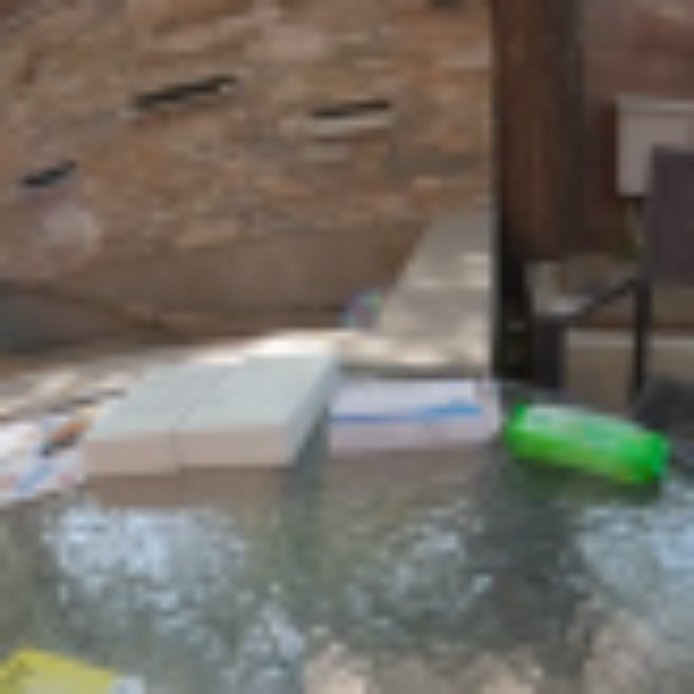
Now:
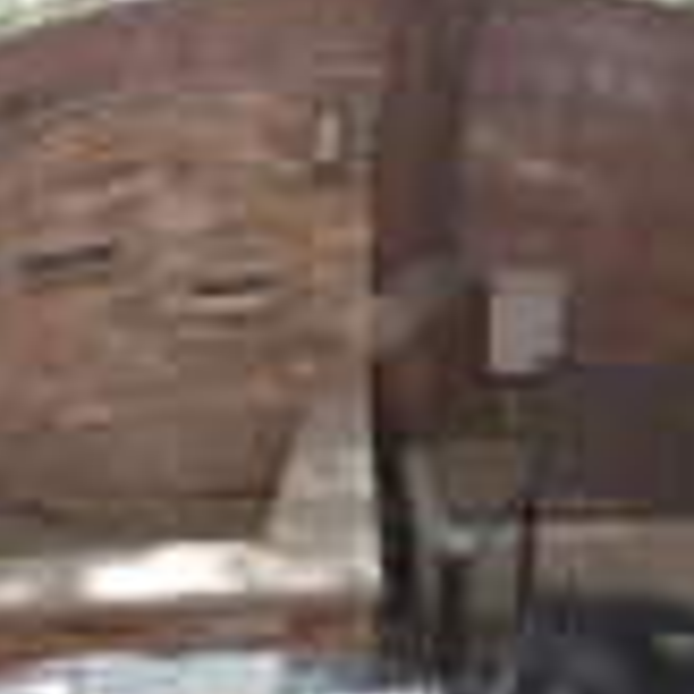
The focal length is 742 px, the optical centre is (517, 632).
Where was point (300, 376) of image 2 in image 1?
[424, 191]
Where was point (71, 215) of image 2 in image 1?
[180, 54]
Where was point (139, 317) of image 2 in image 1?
[257, 141]
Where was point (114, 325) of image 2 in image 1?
[231, 150]
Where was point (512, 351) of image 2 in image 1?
[641, 172]
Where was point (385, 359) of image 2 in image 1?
[510, 175]
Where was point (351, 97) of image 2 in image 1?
out of view
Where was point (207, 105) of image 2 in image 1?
out of view
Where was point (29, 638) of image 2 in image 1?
hidden
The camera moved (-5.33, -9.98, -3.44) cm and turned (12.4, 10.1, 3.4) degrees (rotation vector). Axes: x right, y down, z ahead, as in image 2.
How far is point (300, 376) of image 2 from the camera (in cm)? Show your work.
Match in image 1: (424, 191)
Lens distortion: too large to triangulate
Depth ≈ 283.3 cm
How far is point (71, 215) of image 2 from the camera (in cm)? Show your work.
Match in image 1: (180, 54)
Lens distortion: too large to triangulate
Depth ≈ 225.6 cm
